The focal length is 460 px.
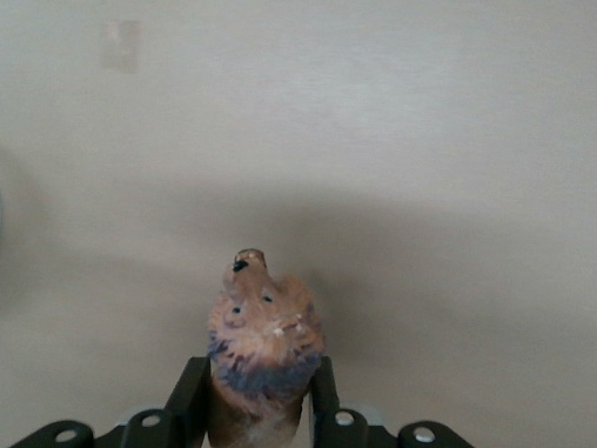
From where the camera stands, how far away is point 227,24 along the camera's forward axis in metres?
0.25

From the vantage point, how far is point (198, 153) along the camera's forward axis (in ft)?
0.87

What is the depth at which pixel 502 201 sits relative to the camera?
258 mm

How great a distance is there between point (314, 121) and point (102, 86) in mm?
127

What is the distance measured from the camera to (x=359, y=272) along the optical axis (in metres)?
0.27

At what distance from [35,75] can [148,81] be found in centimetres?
7.0

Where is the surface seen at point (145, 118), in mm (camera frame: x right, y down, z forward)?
(-91, -63, 265)

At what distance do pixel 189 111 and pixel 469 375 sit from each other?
0.749ft

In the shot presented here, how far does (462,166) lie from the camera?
0.841 feet

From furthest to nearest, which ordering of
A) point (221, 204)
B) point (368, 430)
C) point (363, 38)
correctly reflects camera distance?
point (221, 204)
point (363, 38)
point (368, 430)

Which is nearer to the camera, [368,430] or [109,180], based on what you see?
[368,430]

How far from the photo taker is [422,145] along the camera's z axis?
0.26m

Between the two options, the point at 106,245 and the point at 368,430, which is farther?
the point at 106,245

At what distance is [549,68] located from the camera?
244mm

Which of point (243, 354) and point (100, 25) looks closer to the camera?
point (243, 354)

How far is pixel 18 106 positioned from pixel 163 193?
10.4 cm

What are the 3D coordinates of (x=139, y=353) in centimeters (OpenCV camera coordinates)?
(-10.2, 8.3, 29.0)

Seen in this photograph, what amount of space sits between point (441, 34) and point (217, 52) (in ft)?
0.41

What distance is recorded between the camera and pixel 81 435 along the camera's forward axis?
0.11m

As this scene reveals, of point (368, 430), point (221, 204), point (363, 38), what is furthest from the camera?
point (221, 204)

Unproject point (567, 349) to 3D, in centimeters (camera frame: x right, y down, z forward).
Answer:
(15.6, 7.3, 27.0)

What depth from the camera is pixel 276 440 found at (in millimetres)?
140

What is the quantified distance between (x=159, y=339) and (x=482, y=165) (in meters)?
0.22
